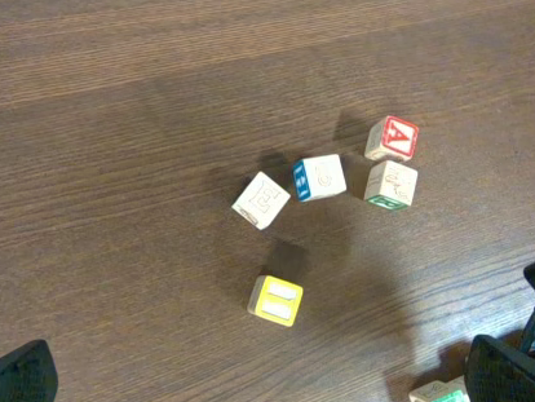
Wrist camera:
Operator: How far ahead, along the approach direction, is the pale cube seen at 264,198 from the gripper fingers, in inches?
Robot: 8.6in.
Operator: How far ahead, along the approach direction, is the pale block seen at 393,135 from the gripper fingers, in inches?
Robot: 10.7in.
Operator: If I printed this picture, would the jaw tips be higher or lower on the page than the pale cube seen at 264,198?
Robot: Lower.
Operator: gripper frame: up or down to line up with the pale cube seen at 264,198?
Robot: Down.
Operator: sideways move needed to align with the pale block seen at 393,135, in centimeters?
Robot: 10.8cm to the right.
